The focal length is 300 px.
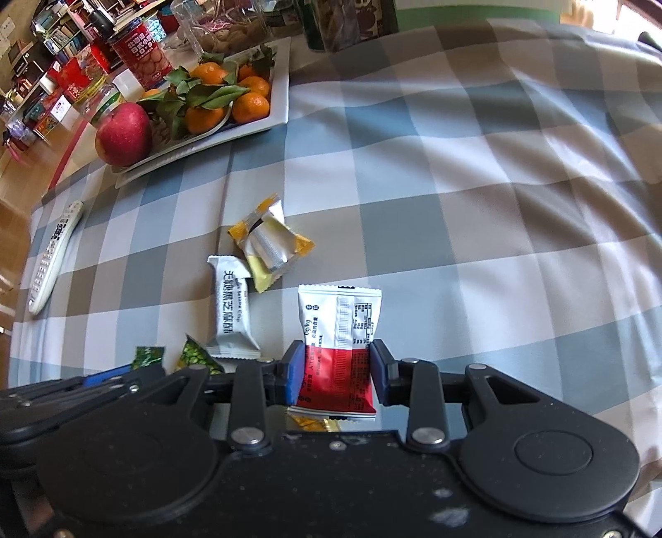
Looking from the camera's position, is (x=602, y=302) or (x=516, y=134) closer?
(x=602, y=302)

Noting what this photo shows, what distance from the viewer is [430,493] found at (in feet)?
0.135

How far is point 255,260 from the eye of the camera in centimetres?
22.5

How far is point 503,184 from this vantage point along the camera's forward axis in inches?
8.73

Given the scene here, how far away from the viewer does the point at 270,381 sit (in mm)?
95

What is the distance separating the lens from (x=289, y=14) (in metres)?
0.360

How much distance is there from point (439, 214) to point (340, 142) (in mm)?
116

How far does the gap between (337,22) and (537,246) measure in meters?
0.305

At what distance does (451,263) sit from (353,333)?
106mm

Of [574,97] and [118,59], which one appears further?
[118,59]

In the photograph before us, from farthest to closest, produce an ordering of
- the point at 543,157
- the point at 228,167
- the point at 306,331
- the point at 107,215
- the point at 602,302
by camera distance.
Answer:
1. the point at 107,215
2. the point at 228,167
3. the point at 543,157
4. the point at 602,302
5. the point at 306,331

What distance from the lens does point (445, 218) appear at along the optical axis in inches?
8.75

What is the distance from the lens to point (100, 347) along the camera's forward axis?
0.805ft

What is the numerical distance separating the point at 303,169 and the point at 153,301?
18.6 centimetres

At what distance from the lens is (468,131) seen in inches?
9.78

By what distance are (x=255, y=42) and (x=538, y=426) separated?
22.05 inches

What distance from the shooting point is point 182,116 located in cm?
26.6

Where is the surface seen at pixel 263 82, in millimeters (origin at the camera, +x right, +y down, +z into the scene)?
(-86, -215, 296)

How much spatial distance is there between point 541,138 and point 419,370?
10.41 inches

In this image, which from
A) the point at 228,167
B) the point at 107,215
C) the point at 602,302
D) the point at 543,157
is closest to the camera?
the point at 602,302

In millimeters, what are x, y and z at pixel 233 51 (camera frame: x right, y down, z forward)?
(-171, -356, 385)

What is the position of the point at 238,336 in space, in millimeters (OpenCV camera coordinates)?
(-70, 45, 203)

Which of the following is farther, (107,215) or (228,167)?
(107,215)
